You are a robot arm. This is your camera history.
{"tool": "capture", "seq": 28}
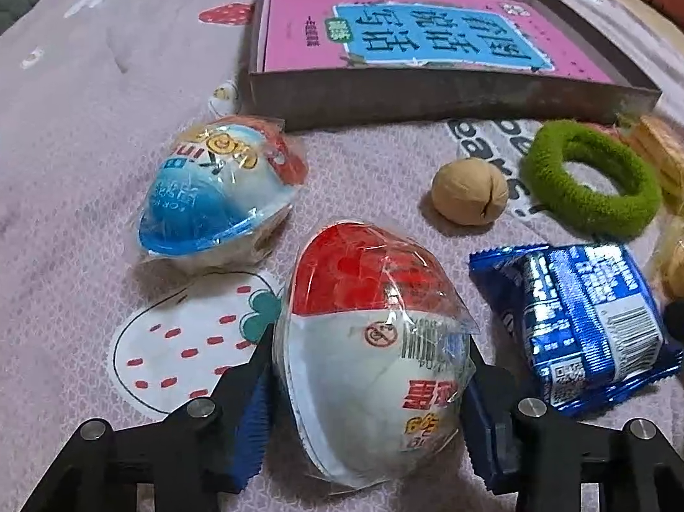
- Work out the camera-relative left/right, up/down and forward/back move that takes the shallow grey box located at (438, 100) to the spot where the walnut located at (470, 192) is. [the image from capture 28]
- right by 0.1 cm, then down by 6.0 cm, then back by 5.9 cm
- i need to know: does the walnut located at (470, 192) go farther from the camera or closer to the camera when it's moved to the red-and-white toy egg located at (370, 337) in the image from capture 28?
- closer
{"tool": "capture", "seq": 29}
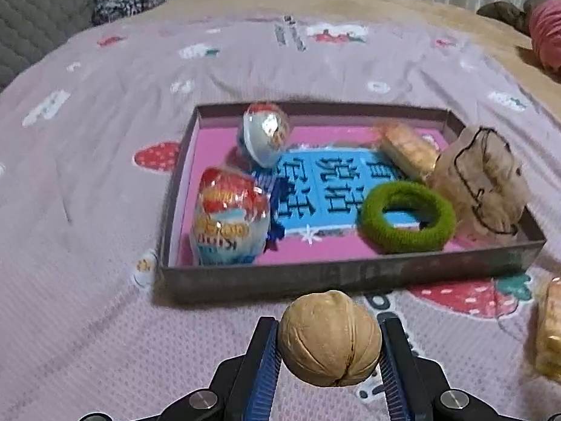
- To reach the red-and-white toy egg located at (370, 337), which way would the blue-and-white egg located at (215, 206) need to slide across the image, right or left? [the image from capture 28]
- right
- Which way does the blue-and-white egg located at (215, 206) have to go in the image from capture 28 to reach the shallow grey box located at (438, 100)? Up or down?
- up
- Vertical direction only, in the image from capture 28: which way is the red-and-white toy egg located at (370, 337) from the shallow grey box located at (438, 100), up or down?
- down
